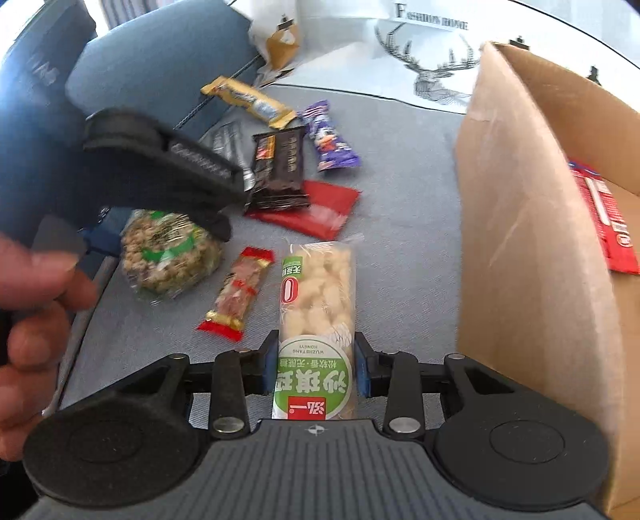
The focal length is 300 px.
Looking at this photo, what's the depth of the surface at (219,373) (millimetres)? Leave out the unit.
80
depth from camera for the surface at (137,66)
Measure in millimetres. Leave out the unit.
199
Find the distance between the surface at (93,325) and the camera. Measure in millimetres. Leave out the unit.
194
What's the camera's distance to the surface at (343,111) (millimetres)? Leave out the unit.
317
